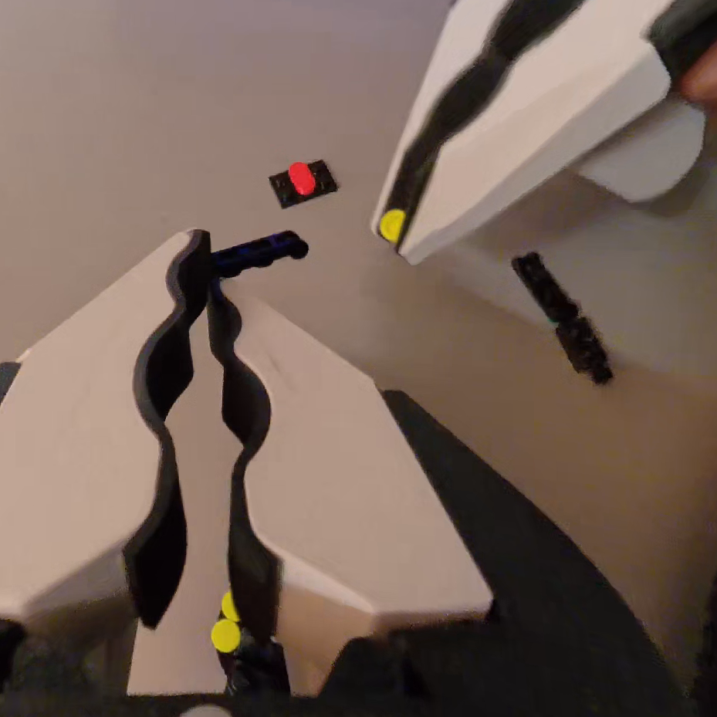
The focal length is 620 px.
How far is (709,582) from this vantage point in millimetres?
204

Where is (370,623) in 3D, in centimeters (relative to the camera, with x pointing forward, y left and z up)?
(6.8, 0.0, -2.7)

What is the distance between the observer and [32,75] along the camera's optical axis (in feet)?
0.90

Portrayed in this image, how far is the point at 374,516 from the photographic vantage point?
0.08 meters

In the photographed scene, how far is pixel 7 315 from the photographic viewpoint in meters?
0.22

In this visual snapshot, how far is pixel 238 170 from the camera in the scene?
256mm

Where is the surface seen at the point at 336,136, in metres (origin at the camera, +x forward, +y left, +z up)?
(0.267, 0.013, 0.096)

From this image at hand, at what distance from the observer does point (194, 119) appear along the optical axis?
26.7 centimetres

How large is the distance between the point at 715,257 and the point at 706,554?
0.343ft

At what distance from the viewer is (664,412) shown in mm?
225

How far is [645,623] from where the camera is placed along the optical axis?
0.20 meters

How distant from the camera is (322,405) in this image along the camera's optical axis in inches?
3.64

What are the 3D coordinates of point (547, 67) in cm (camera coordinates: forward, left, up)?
(14.3, -3.8, 6.3)
